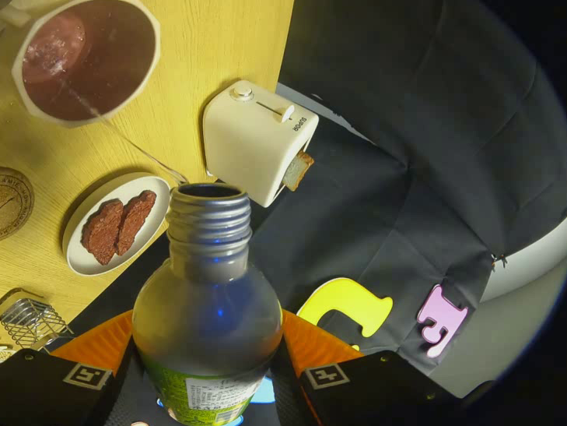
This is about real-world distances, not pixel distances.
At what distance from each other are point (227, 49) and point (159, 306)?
37.1cm

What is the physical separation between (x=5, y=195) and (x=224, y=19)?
0.34 meters

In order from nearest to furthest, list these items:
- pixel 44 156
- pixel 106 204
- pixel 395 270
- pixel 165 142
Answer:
pixel 44 156, pixel 106 204, pixel 165 142, pixel 395 270

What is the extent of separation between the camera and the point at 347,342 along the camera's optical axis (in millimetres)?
686

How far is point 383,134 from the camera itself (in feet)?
2.93

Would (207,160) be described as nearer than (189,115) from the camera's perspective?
No

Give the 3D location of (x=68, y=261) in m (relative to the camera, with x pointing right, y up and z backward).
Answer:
(-0.265, -0.075, -0.232)

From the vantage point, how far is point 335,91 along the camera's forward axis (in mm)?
832

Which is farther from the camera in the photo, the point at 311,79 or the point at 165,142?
the point at 311,79

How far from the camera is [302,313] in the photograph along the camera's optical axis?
67.1cm

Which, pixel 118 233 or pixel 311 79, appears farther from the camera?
pixel 311 79

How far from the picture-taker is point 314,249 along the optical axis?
743 mm

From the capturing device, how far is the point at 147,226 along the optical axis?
40.1cm

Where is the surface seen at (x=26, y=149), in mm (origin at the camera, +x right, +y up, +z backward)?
(-206, 64, -123)

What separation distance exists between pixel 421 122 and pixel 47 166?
982 millimetres

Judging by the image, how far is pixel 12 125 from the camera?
97 mm

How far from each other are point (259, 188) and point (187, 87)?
8.86 inches

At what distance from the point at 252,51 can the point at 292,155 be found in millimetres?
217

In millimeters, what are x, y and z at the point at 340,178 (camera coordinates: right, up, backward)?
(199, 131, -857)

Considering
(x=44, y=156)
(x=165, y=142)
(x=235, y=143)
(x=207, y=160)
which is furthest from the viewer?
(x=207, y=160)

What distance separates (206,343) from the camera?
76mm

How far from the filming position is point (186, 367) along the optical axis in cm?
7.4

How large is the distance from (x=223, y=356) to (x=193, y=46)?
0.33 meters
